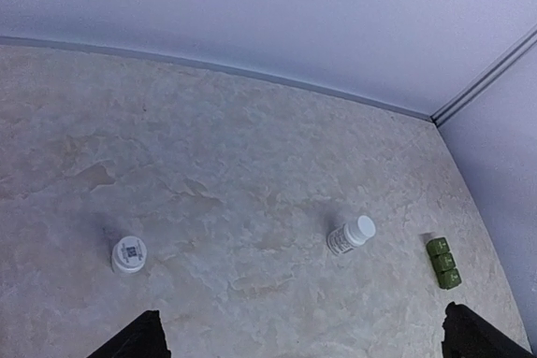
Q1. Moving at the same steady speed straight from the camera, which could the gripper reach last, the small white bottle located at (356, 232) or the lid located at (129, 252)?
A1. The small white bottle

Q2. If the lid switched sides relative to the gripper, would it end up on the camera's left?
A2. No

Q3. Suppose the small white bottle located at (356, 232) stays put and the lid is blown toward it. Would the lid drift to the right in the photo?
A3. Yes

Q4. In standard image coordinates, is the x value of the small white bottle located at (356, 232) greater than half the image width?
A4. Yes

